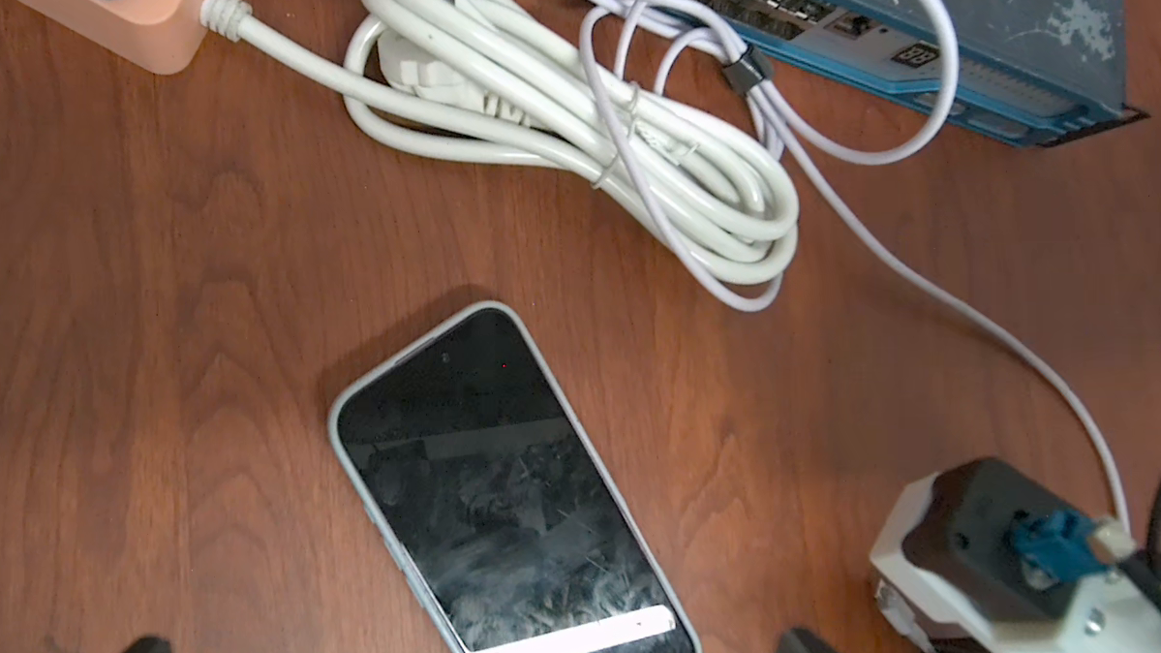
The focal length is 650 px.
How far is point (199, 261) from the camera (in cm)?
20.7
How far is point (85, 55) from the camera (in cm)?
20.4
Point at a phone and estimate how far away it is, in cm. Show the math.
Pixel: (466, 450)
Endpoints: (428, 610), (621, 499)
Size in the image = √((621 − 428)² + (610 − 499)²) = 223 px
True size ≈ 7.4 cm
Depth = focal length × true size ÷ size in the image = 650 × 7.4 ÷ 223 = 21.6 cm
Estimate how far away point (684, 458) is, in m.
0.247
